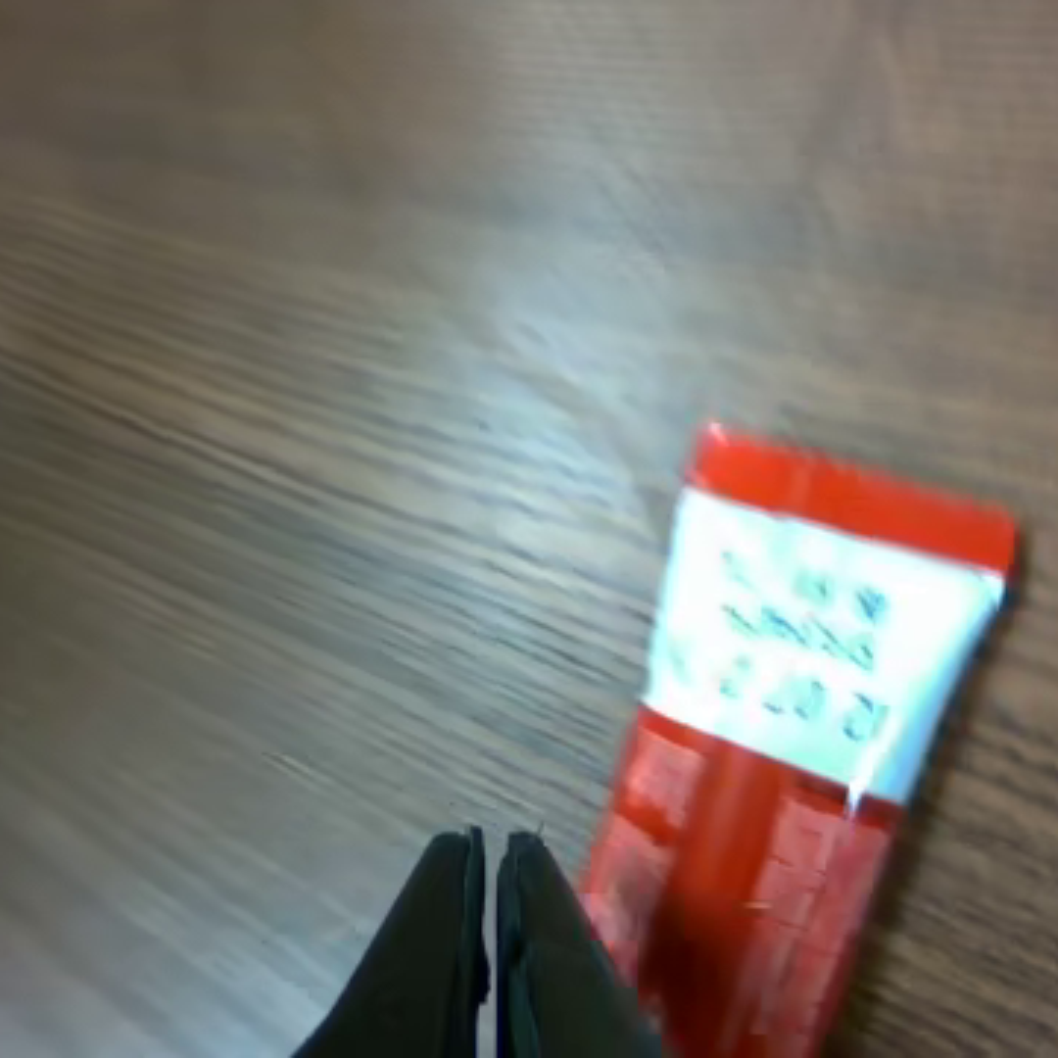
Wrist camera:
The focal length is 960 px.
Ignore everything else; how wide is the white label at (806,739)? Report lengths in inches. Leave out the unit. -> 1.2
